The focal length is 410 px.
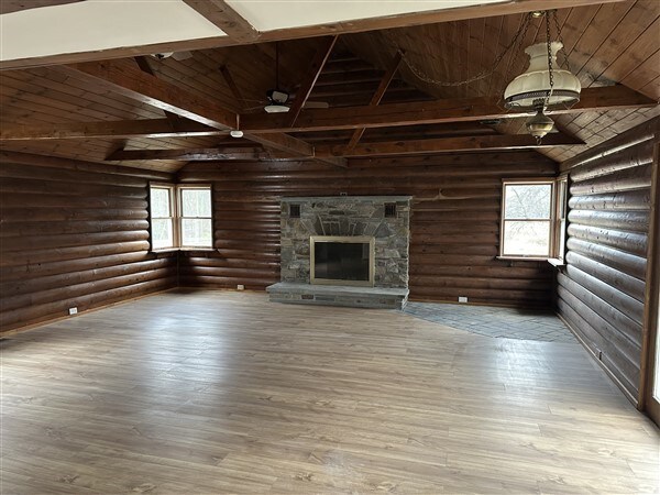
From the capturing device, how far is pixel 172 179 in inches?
370

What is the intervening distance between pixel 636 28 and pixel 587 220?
327 centimetres

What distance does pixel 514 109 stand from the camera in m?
3.08

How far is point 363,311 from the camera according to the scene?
7.25 metres

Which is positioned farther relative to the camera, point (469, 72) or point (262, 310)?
point (262, 310)

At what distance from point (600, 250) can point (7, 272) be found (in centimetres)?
791

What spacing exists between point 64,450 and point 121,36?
292 centimetres

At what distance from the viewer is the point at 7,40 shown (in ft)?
5.87

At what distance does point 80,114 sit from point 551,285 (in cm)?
806

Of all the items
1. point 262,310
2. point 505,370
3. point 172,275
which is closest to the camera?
point 505,370

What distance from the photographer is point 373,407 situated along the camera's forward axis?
367 cm

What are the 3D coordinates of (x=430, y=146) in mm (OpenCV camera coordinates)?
(1512, -1512, 6160)

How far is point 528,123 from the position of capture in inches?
113

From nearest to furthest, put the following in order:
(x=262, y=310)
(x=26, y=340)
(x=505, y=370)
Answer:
(x=505, y=370), (x=26, y=340), (x=262, y=310)

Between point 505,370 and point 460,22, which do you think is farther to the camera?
point 505,370

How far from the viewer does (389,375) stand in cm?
439

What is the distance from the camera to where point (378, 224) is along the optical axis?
8047 millimetres

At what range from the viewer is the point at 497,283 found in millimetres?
7664

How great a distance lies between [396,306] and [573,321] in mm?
2745

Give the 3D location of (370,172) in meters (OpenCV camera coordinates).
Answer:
(0.81, -1.51, 8.23)

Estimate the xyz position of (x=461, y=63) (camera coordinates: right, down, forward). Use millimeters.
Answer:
(1497, -2099, 4672)

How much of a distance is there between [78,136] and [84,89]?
30.5 inches
